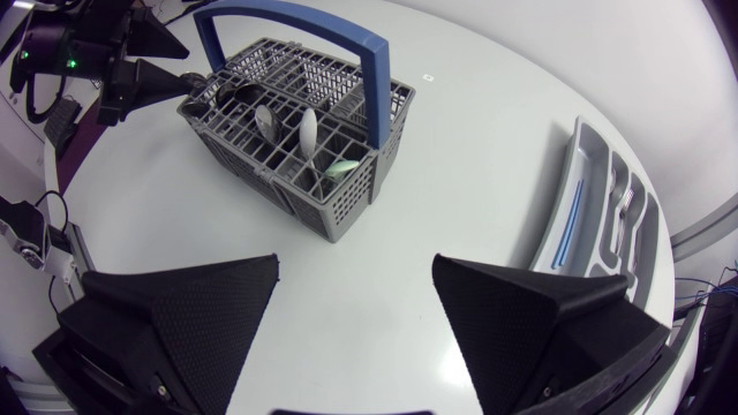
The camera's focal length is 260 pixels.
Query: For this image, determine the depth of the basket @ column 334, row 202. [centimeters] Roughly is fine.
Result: About 20 centimeters from the camera.
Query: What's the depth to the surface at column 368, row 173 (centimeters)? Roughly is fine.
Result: Its depth is about 23 centimeters.
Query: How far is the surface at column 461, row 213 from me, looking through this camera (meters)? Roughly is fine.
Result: Somewhere near 0.31 meters.
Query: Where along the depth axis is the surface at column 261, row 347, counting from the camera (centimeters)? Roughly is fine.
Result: It's about 24 centimeters away.
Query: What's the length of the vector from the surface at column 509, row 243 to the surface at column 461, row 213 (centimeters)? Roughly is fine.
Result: About 8 centimeters.
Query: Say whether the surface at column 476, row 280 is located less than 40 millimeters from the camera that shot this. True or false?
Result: False
